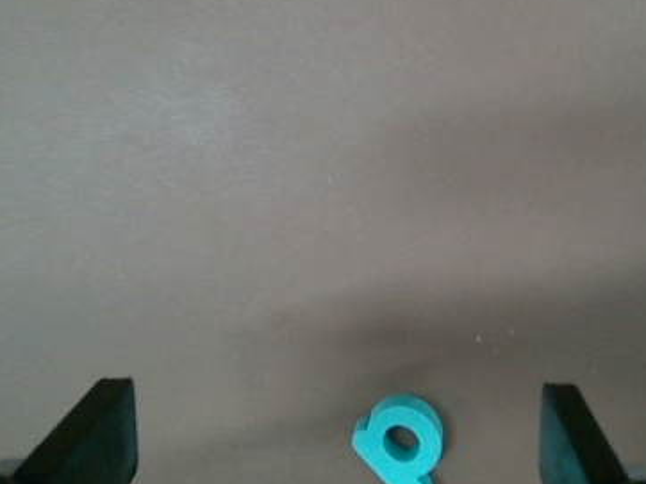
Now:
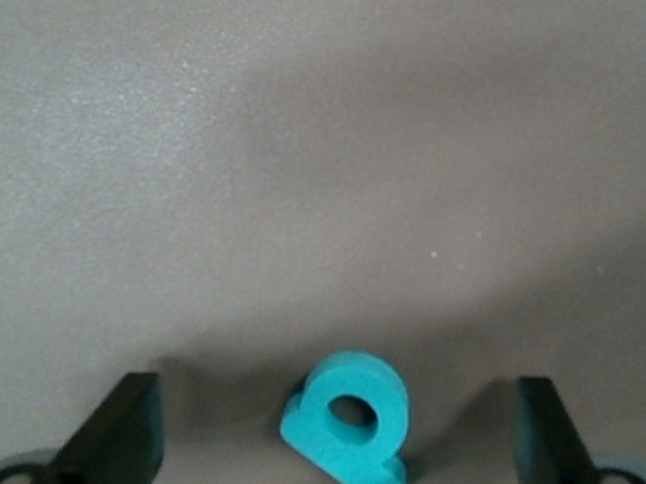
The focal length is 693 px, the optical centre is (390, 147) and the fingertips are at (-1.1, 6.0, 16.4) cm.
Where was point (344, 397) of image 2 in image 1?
[398, 426]
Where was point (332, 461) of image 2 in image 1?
[384, 469]
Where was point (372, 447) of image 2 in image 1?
[413, 464]
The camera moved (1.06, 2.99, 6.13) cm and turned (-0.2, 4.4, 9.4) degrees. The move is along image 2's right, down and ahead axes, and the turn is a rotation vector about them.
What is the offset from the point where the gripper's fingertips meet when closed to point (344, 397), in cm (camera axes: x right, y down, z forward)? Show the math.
Same point in image 1: (398, 426)
Lens distortion: small
Without the rotation = (398, 426) rotated by (0.2, -4.4, -9.4) degrees = (390, 422)
Parallax in x = 390 - 344 = 46 px
Pixels from centre = 390 - 390 = 0 px
Depth = (focal length * move right - pixels from centre * move ahead) / parallax = (693 * 1.06 - 0 * 6.13) / 46 = (734.58 - 0) / 46 = 734.58 / 46 = 16.0 cm
Right of the camera = (x - centre x) * depth / focal length = (344 - 390) * 16.0 / 693 = -1.1 cm
Down from the camera = (y - centre y) * depth / focal length = (397 - 147) * 16.0 / 693 = 5.8 cm
From the fingertips = (right, down, depth) - fingertips = (-1.1, 5.8, 16.0) - (-1.1, 6.0, 16.4) = (0.0, -0.2, -0.4) cm
Is that point where the fingertips would close? yes
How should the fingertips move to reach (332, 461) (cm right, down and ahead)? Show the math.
Same point in image 1: (384, 469)
Lens distortion: small
Without the rotation = (384, 469) rotated by (0.2, -4.4, -9.4) degrees = (383, 467)
Parallax in x = 383 - 332 = 51 px
Pixels from centre = 383 - 390 = -7 px
Depth = (focal length * move right - pixels from centre * move ahead) / parallax = (693 * 1.06 - (-7) * 6.13) / 51 = (734.58 - (-42.91)) / 51 = 777.49 / 51 = 15.2 cm
Right of the camera = (x - centre x) * depth / focal length = (332 - 390) * 15.2 / 693 = -1.3 cm
Down from the camera = (y - centre y) * depth / focal length = (461 - 147) * 15.2 / 693 = 6.9 cm
From the fingertips = (right, down, depth) - fingertips = (-1.3, 6.9, 15.2) - (-1.1, 6.0, 16.4) = (-0.2, 0.9, -1.2) cm
Is that point where the fingertips would close? yes
